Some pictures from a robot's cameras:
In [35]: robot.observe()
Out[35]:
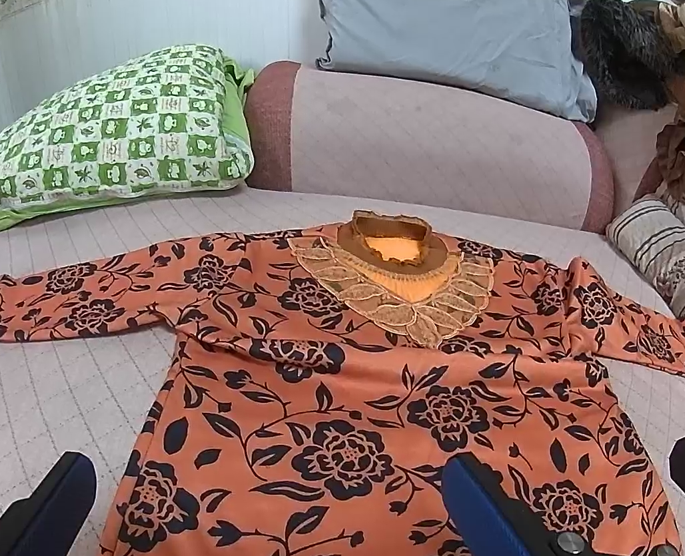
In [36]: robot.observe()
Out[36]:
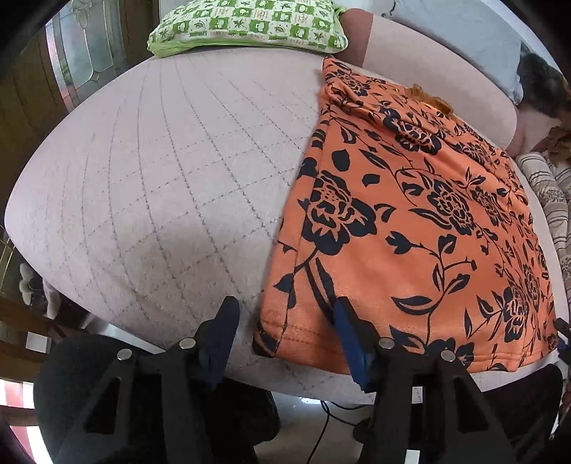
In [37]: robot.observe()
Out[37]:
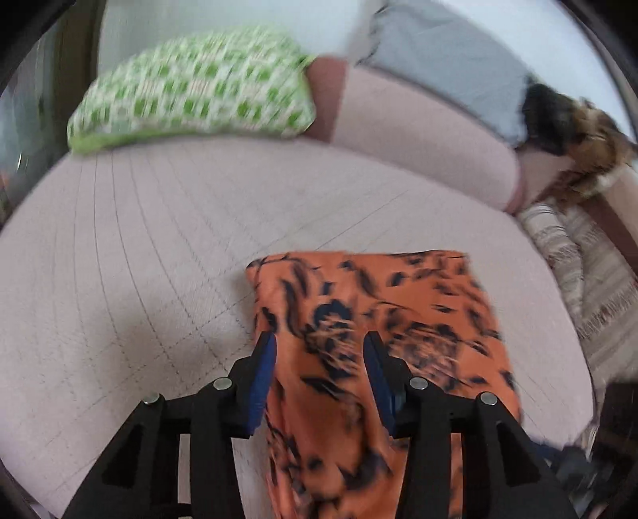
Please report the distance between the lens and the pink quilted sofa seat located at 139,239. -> 21.1 cm
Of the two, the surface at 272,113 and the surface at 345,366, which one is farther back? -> the surface at 272,113
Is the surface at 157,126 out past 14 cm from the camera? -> yep
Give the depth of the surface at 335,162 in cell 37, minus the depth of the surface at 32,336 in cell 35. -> 10.2 cm
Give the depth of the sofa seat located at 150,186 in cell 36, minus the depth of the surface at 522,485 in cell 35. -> -13.9 cm
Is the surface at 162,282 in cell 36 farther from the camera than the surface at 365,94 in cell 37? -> nope
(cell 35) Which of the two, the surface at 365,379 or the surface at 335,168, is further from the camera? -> the surface at 335,168
